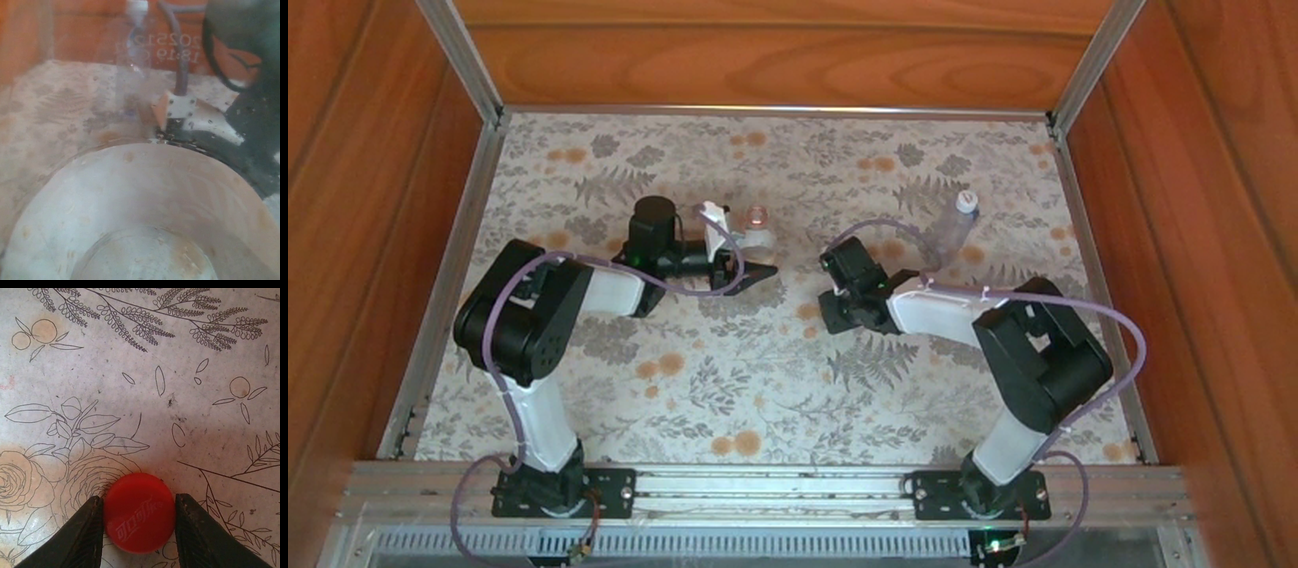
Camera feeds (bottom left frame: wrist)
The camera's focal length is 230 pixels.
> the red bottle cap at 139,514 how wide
0.028 meters
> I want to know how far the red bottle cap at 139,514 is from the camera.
0.088 meters
